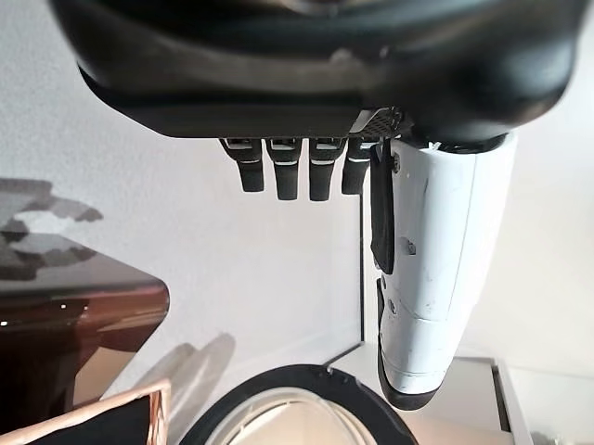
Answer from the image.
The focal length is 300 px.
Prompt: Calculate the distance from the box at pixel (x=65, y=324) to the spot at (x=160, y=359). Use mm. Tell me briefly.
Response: The box at pixel (x=65, y=324) and the spot at (x=160, y=359) sit about 518 mm from each other.

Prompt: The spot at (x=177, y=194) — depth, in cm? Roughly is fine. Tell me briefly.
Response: In this image, the depth of the spot at (x=177, y=194) is roughly 73 cm.

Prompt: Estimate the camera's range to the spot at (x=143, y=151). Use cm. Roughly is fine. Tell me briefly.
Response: Seen from the camera, the spot at (x=143, y=151) lies at a depth of 66 cm.

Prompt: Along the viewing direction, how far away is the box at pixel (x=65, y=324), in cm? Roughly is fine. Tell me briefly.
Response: The range from the camera to the box at pixel (x=65, y=324) is 26 cm.

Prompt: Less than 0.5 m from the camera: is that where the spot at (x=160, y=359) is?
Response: No.

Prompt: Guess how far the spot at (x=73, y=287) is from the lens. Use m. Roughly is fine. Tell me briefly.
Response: The distance from the camera to the spot at (x=73, y=287) is 0.28 m.

